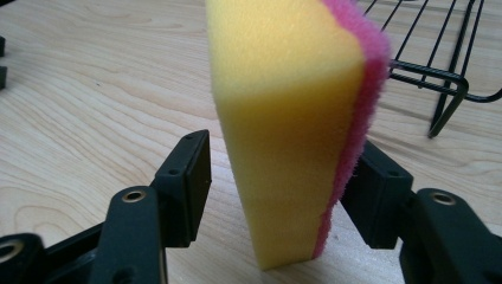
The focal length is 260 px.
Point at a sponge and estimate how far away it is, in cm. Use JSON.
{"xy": [298, 50], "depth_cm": 4.4}
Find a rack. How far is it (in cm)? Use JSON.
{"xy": [461, 13], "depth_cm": 24.5}
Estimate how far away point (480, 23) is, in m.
0.232
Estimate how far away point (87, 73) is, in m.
0.252
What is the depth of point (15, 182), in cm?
17.4
